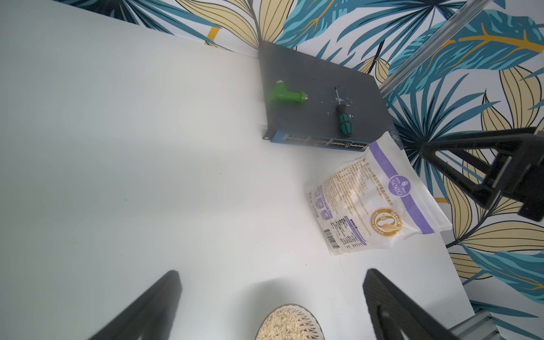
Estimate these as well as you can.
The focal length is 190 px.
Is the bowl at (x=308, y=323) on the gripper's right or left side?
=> Right, that's it.
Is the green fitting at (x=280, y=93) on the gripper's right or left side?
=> Right, that's it.
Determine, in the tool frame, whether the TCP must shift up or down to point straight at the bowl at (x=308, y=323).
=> It's down.
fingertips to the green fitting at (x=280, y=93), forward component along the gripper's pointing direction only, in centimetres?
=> Around 41.0 centimetres to go.
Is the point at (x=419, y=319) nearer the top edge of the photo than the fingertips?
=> No.
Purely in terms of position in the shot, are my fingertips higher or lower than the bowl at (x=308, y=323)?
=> In the shot, the fingertips appear higher than the bowl at (x=308, y=323).
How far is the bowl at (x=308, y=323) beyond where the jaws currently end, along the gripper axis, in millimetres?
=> Still 96 millimetres.
